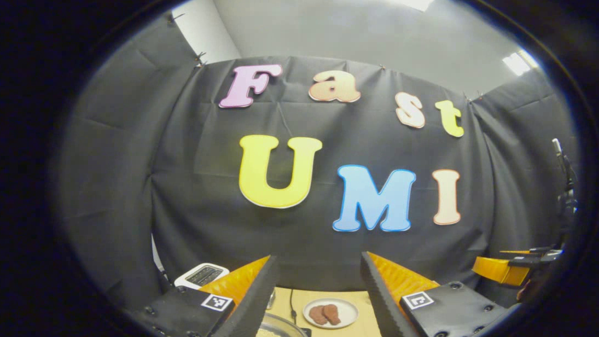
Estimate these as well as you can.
* **distance from camera to the point at (291,48):** 137.6 cm
* **distance from camera to the point at (442,148):** 70.3 cm
* **distance from camera to the point at (399,149):** 72.2 cm
* **distance from camera to the point at (452,242):** 57.7 cm
* **distance from camera to the point at (312,289):** 63.6 cm
